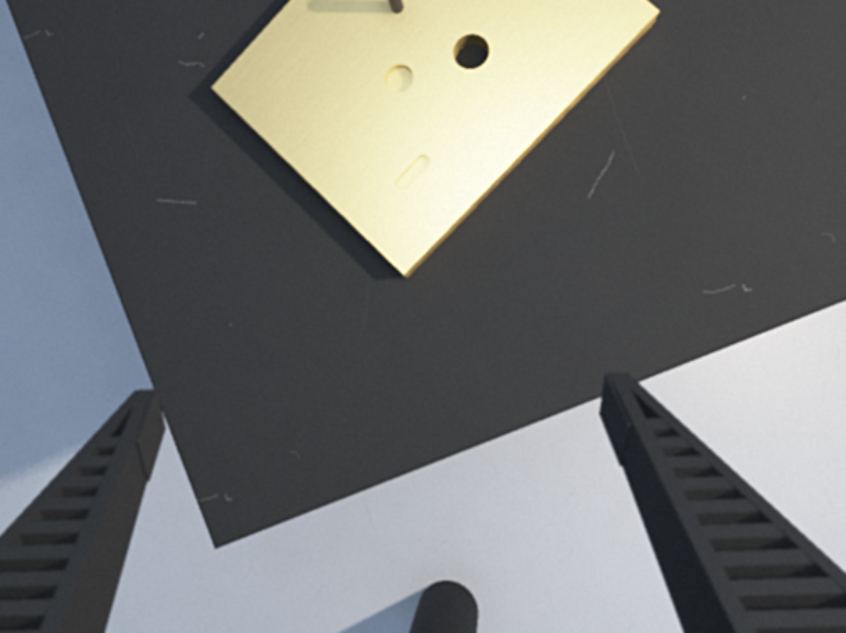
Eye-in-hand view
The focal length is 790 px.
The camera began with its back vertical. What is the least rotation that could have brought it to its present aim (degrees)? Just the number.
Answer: 84
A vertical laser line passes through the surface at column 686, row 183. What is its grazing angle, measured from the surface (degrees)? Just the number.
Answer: 90
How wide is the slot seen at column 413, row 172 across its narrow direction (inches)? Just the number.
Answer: 0.3
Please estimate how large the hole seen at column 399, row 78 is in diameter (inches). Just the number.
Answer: 0.6
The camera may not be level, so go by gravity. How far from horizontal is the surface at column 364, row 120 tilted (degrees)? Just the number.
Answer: 0
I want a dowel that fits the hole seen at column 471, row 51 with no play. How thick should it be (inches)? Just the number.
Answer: 0.8
